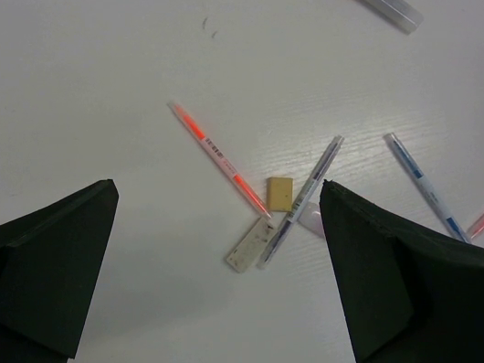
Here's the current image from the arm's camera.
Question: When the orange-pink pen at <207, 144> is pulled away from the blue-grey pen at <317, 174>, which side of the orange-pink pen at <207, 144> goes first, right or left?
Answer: Left.

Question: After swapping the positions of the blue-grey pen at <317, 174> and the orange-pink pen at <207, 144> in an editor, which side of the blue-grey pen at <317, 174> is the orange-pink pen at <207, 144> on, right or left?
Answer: Right.

